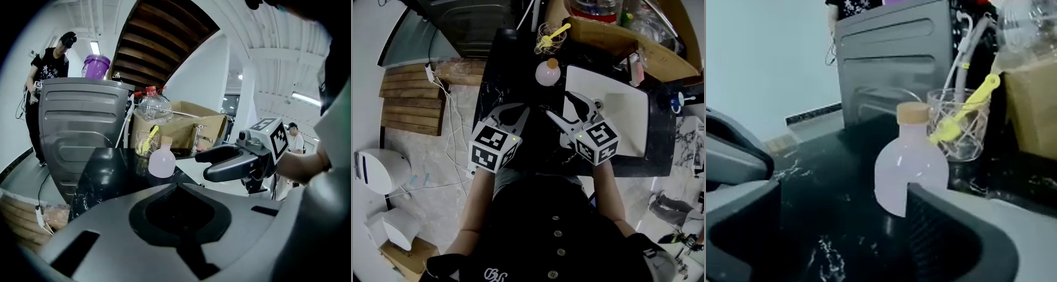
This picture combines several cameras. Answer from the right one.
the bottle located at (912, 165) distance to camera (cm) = 18.1
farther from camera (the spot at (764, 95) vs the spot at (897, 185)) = spot at (764, 95)
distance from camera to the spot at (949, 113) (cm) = 26.1
